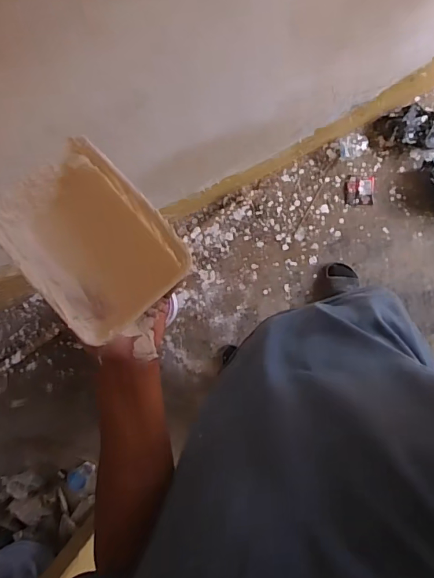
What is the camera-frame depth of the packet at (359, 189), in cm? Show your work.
Opposite edges: (343, 191), (374, 191)
Actual size across the line of sight ~ 9.8 cm
Apparent size = 374 - 343 = 31 px
Focal length ~ 440 px
Distance from the camera = focal length * actual size / apparent size = 440 * 9.8 / 31 = 139.1 cm
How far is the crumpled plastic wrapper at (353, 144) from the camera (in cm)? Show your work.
Opposite edges: (338, 146), (368, 146)
Actual size across the line of sight ~ 9.4 cm
Apparent size = 368 - 338 = 30 px
Distance from the camera = focal length * actual size / apparent size = 440 * 9.4 / 30 = 137.9 cm
